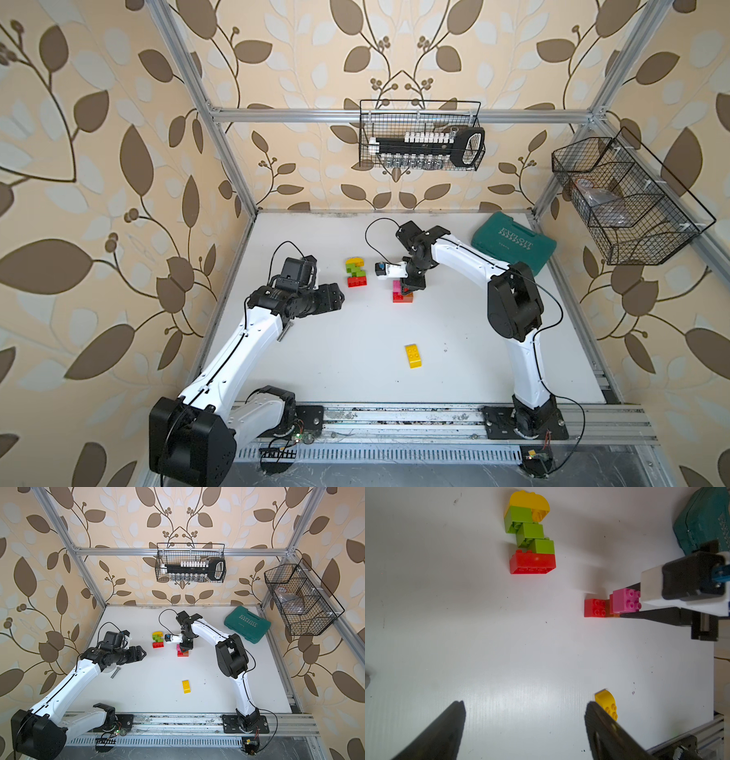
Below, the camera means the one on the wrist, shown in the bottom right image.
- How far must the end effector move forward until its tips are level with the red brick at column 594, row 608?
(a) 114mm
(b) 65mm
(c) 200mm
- (c) 200mm
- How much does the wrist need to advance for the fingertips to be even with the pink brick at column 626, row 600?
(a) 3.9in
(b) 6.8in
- (b) 6.8in
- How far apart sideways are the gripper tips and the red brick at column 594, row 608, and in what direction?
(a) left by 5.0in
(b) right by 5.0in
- (b) right by 5.0in
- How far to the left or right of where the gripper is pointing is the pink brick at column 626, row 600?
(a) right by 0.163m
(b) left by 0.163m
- (a) right by 0.163m
